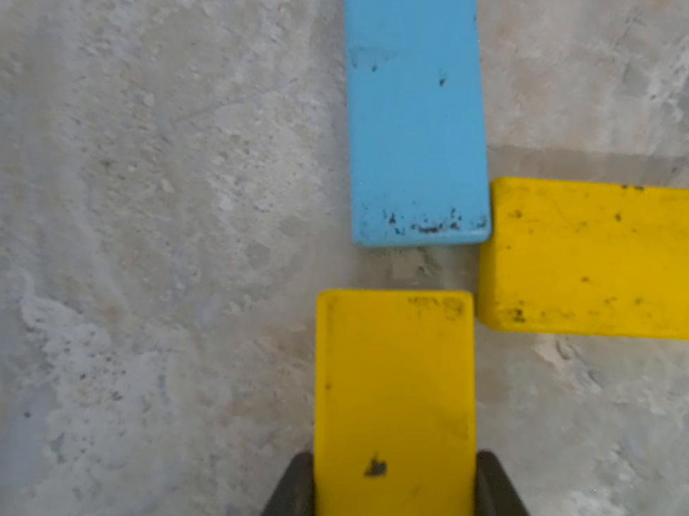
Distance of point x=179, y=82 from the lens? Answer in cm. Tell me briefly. Along the camera's viewing axis, point x=179, y=82 is 11.2 cm out.
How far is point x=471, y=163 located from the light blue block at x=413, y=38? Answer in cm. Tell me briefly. The distance of point x=471, y=163 from the light blue block at x=413, y=38 is about 2.8 cm.
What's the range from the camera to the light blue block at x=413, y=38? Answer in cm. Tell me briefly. The distance from the camera to the light blue block at x=413, y=38 is 9.5 cm.
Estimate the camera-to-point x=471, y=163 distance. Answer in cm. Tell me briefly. The z-distance from the camera to point x=471, y=163 is 9.4 cm.
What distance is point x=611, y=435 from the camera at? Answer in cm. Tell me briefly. Point x=611, y=435 sits 10.6 cm from the camera.
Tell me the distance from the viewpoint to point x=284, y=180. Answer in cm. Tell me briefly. From where the picture was taken, point x=284, y=180 is about 11.0 cm away.
